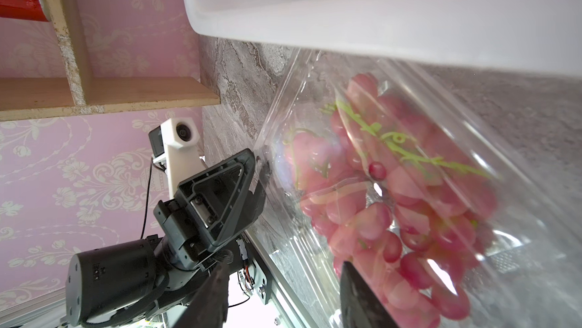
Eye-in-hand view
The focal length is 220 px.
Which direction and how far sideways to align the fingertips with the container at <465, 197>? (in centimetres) Compared with the fingertips, the container at <465, 197> sits off to the side by 10.6 centimetres to the right.
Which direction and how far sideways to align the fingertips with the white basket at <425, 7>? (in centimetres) Compared with the fingertips, the white basket at <425, 7> sits off to the side by 2.8 centimetres to the right.
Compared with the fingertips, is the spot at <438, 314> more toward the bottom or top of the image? The spot at <438, 314> is nearer the bottom of the image than the fingertips.
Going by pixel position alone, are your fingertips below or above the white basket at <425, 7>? In the image, the fingertips are below the white basket at <425, 7>.
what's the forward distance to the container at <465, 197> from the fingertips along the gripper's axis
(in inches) The container at <465, 197> lies ahead of the gripper tips, along the gripper axis, by 1.7 inches.
